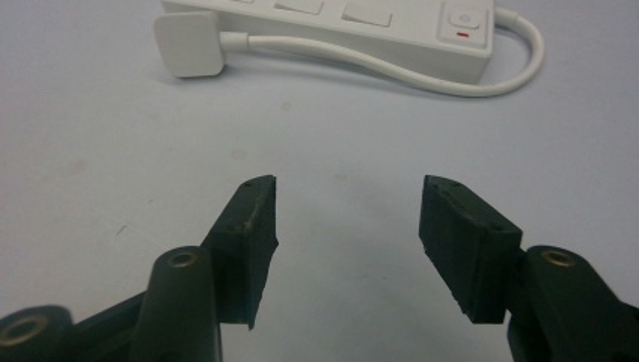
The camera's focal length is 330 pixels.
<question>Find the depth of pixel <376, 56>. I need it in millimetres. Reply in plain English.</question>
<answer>Along the camera's viewing axis, pixel <376, 56> is 203 mm out.</answer>
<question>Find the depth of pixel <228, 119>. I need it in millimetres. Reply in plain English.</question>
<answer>Along the camera's viewing axis, pixel <228, 119> is 196 mm out.</answer>
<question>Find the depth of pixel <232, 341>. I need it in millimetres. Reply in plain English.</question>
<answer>Along the camera's viewing axis, pixel <232, 341> is 140 mm out.</answer>
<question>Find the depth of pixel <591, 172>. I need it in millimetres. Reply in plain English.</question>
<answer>Along the camera's viewing axis, pixel <591, 172> is 177 mm out.</answer>
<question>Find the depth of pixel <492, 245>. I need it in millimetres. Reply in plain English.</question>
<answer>Along the camera's viewing axis, pixel <492, 245> is 70 mm out.</answer>
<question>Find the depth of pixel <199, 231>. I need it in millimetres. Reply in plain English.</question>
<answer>Along the camera's viewing axis, pixel <199, 231> is 163 mm out.</answer>
